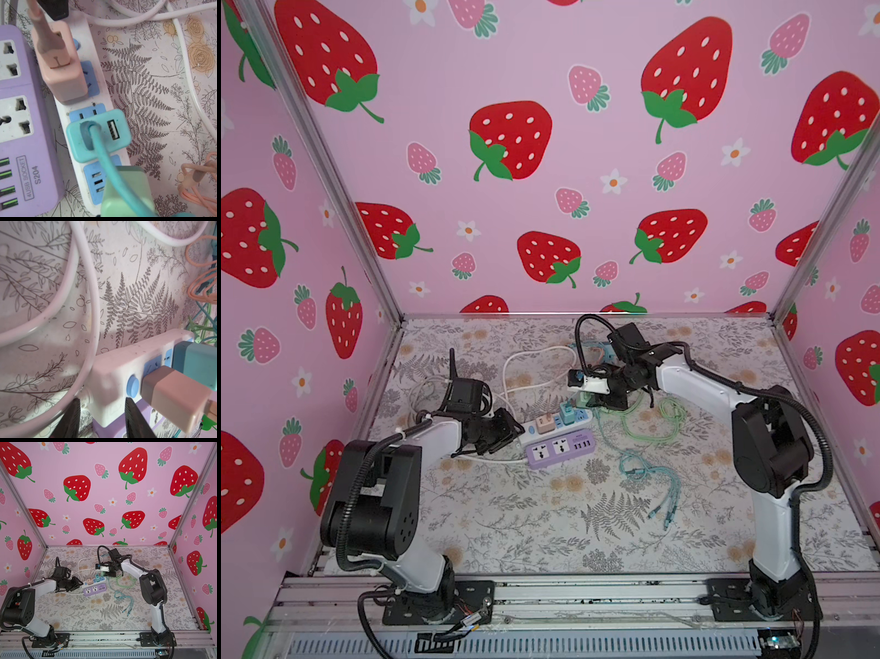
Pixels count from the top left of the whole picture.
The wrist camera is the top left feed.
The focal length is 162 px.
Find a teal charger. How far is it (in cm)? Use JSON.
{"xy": [81, 152], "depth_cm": 10.2}
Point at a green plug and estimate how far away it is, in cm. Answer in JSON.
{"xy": [114, 209], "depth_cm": 7.4}
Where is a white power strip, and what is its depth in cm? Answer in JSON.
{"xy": [85, 29], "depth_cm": 16.2}
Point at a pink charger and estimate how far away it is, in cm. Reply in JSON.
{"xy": [64, 77], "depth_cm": 10.6}
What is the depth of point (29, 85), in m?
0.143
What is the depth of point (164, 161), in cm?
19.2
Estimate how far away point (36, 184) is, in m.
0.134
